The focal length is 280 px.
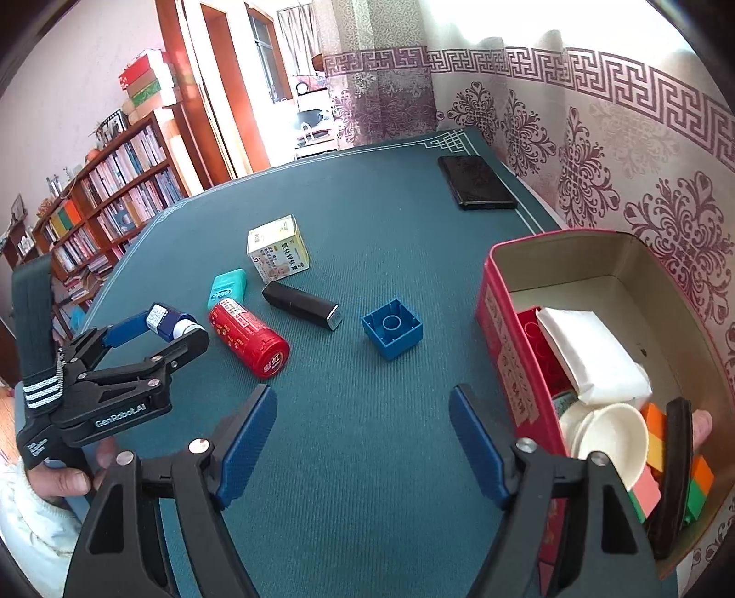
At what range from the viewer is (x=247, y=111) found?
1.720 meters

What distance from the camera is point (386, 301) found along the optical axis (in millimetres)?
239

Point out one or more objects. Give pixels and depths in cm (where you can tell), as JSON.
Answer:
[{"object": "black phone", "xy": [476, 182], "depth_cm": 33.1}, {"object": "red tin", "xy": [501, 322], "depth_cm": 15.8}, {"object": "white packet", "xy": [593, 354], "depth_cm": 11.5}, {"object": "bookshelf", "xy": [105, 203]}, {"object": "white cup", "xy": [611, 437]}]

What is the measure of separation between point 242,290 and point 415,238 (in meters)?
0.188

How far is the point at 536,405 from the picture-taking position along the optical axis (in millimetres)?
116

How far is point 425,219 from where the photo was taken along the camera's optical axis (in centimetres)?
30.5

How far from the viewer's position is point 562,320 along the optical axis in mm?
141

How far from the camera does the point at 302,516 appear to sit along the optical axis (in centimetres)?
14.0

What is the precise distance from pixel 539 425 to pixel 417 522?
0.087 meters

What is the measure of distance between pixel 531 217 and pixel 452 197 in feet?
0.344

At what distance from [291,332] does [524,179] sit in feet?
1.282

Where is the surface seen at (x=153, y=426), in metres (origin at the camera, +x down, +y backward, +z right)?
(0.103, -0.193, -0.193)

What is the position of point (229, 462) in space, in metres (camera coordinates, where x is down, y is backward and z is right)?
(0.043, -0.067, -0.038)

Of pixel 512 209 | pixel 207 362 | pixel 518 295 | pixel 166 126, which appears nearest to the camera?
pixel 518 295

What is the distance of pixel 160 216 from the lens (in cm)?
53.7

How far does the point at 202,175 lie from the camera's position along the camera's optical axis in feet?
3.810

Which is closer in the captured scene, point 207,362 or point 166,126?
point 207,362

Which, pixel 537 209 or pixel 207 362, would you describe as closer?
pixel 207 362
